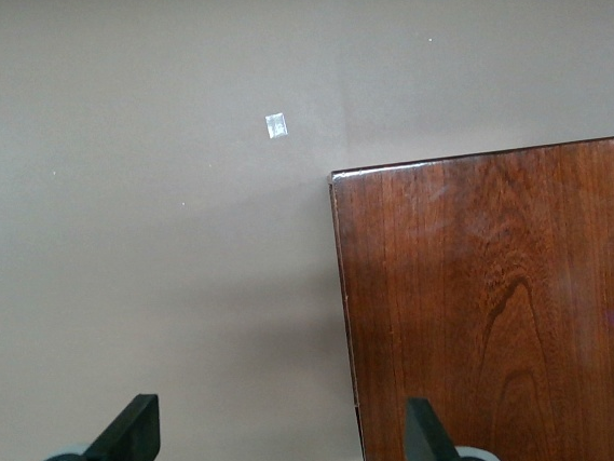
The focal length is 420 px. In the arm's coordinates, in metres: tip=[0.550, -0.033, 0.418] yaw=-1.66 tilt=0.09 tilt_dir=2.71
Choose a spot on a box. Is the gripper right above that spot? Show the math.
Box: pixel (490, 310)
Spot straight below the gripper: (311, 241)
Error right in the picture ≈ 0.167 m
Error up in the picture ≈ -0.034 m
Picture right, in the arm's axes = (cos(yaw), sin(yaw)) = (cos(-1.66), sin(-1.66)) = (-0.089, -0.996)
Picture up, in the arm's axes = (-sin(yaw), cos(yaw)) = (0.996, -0.089)
Move = error right × picture right + error up × picture up = 0.167 × (-0.089, -0.996) + (-0.034) × (0.996, -0.089) = (-0.049, -0.163) m
Goal = tip + move = (0.550, -0.033) + (-0.049, -0.163) = (0.501, -0.196) m
Distance to move = √((-0.049)² + (-0.163)²) = 0.170 m
Lined up (within 0.02 m)? 0.170 ≥ 0.02, so no
